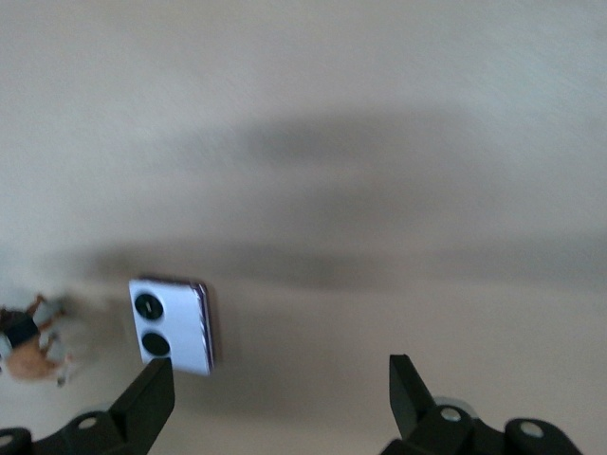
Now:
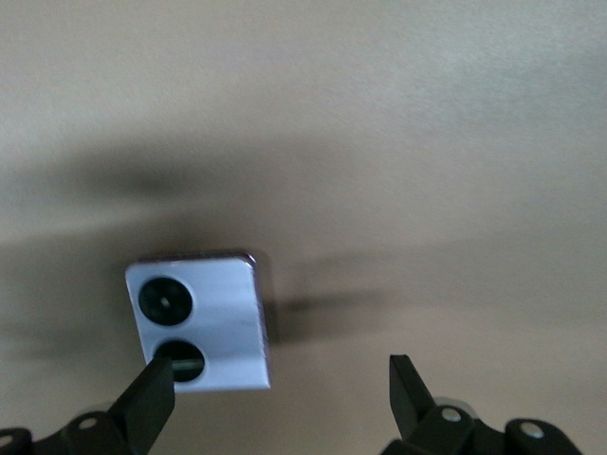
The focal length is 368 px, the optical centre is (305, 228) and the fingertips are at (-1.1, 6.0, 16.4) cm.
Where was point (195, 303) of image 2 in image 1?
[165, 312]
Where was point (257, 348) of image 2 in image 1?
[201, 346]
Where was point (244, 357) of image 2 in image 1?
[193, 351]
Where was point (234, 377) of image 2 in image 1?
[188, 364]
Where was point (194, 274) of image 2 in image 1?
[165, 294]
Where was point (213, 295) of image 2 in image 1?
[174, 307]
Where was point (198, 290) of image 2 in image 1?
[167, 305]
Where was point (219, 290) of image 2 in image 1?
[177, 305]
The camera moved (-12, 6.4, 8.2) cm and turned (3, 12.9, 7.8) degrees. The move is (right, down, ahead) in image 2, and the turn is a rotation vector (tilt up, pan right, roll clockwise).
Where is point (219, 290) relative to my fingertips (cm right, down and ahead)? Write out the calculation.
In image 1: (177, 305)
Lens distortion: small
Corrected for the turn = (177, 305) rotated by (-3, -12.9, -7.8) degrees = (87, 360)
Parallax in x = 87 - 219 = -132 px
Pixels from centre = 87 - 305 = -218 px
Depth = (focal length * move right - pixels from centre * move ahead) / parallax = (368 * (-12) - (-218) * 8.2) / (-132) = (-4416 - (-1787.6)) / (-132) = -2628.4 / (-132) = 19.9 cm
Right of the camera = (x - centre x) * depth / focal length = (219 - 305) * 19.9 / 368 = -4.7 cm
Down from the camera = (y - centre y) * depth / focal length = (290 - 228) * 19.9 / 368 = 3.4 cm
From the fingertips = (right, down, depth) - fingertips = (-4.7, 3.4, 19.9) - (-1.1, 6.0, 16.4) = (-3.6, -2.6, 3.5) cm
Would closing now pinch that exact spot? no
